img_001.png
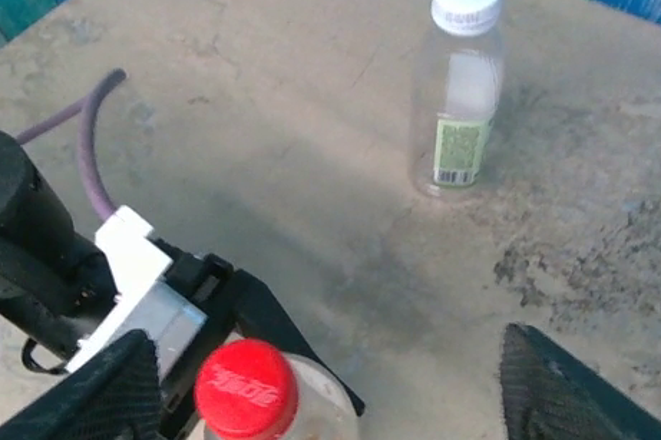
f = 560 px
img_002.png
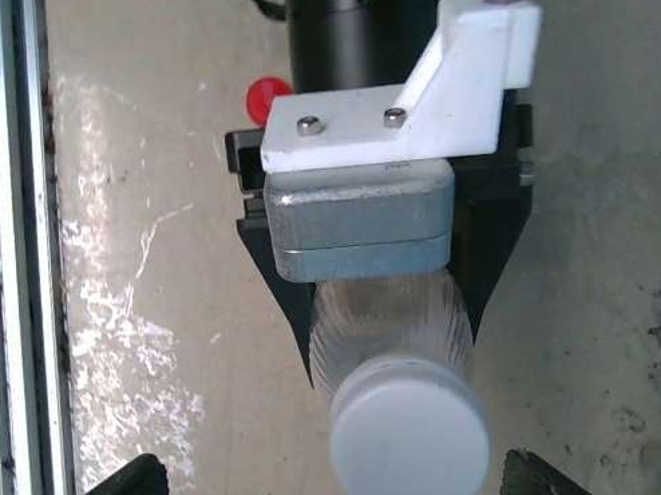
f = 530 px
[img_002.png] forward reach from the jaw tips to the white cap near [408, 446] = 2.5 centimeters
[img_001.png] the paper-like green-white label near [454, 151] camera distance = 40.2 centimeters
